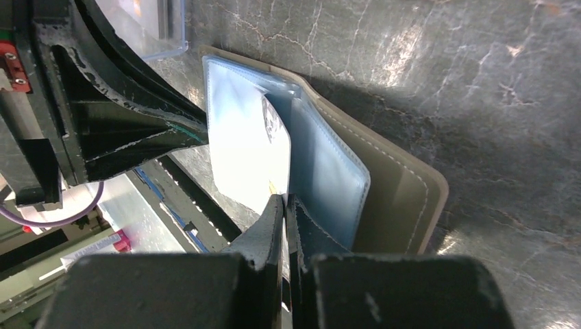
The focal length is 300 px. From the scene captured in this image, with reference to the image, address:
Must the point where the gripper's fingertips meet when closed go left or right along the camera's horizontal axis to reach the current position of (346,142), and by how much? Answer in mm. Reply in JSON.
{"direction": "right", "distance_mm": 25}

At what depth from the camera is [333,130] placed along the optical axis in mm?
126

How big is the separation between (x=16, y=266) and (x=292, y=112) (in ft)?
20.624

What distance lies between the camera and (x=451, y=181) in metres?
0.104

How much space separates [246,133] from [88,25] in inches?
3.29

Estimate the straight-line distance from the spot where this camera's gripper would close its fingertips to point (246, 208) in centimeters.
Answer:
8.1

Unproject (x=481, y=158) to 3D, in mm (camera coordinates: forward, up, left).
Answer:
(94, 2, -62)

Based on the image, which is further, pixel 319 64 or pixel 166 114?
pixel 166 114

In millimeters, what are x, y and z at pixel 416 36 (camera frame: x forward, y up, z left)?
(94, 41, -41)

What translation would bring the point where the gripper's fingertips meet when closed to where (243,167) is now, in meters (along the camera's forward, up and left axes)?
(0.029, 0.016, 0.026)

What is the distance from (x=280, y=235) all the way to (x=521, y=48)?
85 mm

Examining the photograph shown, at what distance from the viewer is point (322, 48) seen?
120 millimetres

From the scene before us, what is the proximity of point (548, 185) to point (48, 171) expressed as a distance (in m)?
0.197

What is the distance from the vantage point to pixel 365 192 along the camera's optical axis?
0.114 m

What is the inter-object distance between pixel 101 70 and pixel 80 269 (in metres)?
0.104

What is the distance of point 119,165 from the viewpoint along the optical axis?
0.560ft

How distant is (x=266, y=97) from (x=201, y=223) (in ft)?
0.657

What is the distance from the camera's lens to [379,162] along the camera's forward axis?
119 millimetres

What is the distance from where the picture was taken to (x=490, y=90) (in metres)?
0.085

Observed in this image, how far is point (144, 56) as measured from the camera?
23.7 cm

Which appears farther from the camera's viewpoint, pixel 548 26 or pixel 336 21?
pixel 336 21

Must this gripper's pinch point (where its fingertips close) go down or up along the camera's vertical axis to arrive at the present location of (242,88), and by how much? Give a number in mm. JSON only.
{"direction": "up", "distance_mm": 57}

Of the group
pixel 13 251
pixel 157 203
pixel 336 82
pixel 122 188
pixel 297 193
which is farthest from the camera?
pixel 13 251

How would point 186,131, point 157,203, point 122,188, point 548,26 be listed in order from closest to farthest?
point 548,26, point 186,131, point 157,203, point 122,188

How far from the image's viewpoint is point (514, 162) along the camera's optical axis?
8.8 cm

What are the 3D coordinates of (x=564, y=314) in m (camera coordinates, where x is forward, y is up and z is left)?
(0.096, -0.048, -0.090)

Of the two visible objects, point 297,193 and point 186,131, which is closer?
point 297,193
